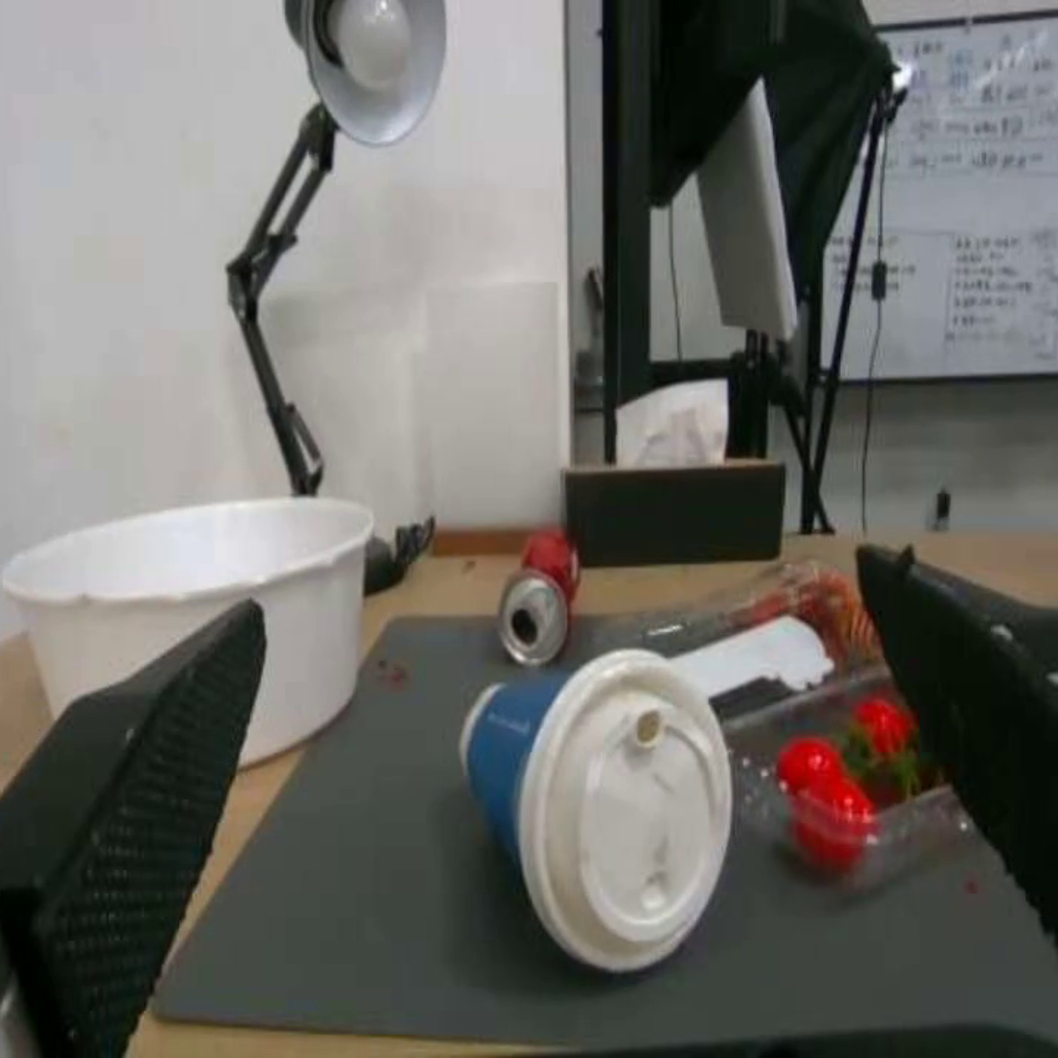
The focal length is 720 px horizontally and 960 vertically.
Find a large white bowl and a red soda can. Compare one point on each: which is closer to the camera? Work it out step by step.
Large white bowl: at (83, 614), depth ≈ 37.1 cm
Red soda can: at (538, 597), depth ≈ 52.5 cm
Comparison: 37.1 < 52.5
Closer to the camera: large white bowl
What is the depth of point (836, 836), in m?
0.290
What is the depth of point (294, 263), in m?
0.852
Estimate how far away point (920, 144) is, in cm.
238.9
